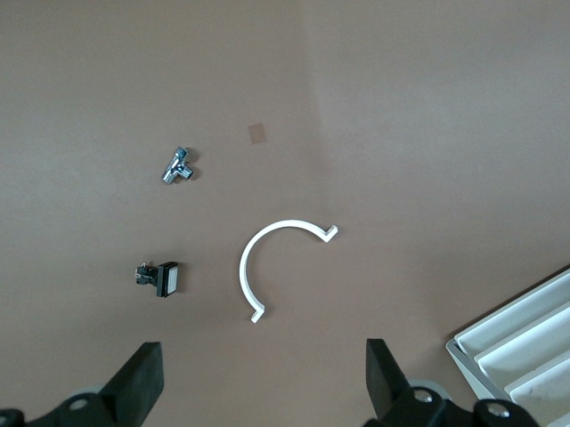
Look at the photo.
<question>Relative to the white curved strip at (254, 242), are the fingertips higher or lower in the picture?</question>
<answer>Lower.</answer>
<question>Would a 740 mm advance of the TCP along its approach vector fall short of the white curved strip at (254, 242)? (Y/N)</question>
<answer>N.</answer>
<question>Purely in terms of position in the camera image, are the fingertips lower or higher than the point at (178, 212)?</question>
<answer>Lower.</answer>
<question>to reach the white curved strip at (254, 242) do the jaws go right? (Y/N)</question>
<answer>N.</answer>
